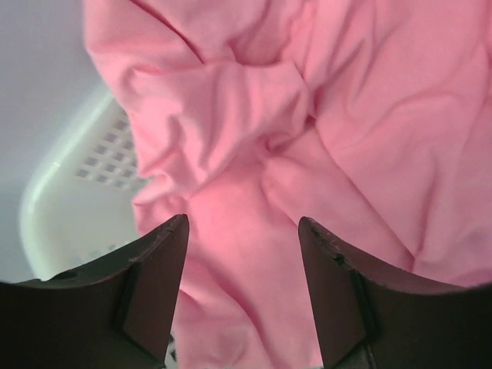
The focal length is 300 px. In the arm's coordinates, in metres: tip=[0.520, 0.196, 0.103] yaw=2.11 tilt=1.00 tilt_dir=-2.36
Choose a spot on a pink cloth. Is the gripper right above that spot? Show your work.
Pink cloth: at (340, 113)
Going straight down, the gripper lands at: (274, 223)
Offset right in the picture ≈ 0.046 m
Offset up in the picture ≈ 0.069 m
Picture right, in the arm's axes = (cos(yaw), sin(yaw)) = (cos(2.11), sin(2.11)) = (-0.513, 0.858)
Picture up, in the arm's axes = (-sin(yaw), cos(yaw)) = (-0.858, -0.513)
Move = offset right * picture right + offset up * picture up = 0.046 * (-0.513, 0.858) + 0.069 * (-0.858, -0.513) = (-0.083, 0.004) m
Goal = tip + move = (0.520, 0.196) + (-0.083, 0.004) = (0.437, 0.200) m
Distance to move = sqrt((-0.083)^2 + 0.004^2) = 0.083 m
Lined up (within 0.02 m)? 0.083 >= 0.02, so no
